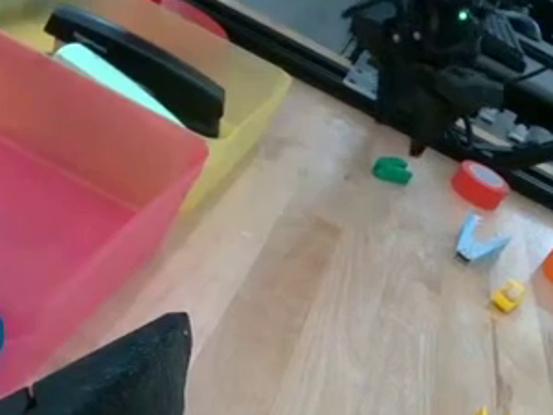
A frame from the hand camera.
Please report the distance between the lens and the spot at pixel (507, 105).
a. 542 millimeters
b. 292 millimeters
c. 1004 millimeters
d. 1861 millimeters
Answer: c.
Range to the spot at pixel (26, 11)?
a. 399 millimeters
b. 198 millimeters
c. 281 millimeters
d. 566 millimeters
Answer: d.
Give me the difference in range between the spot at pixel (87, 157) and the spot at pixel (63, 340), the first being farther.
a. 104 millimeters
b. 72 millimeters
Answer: a.
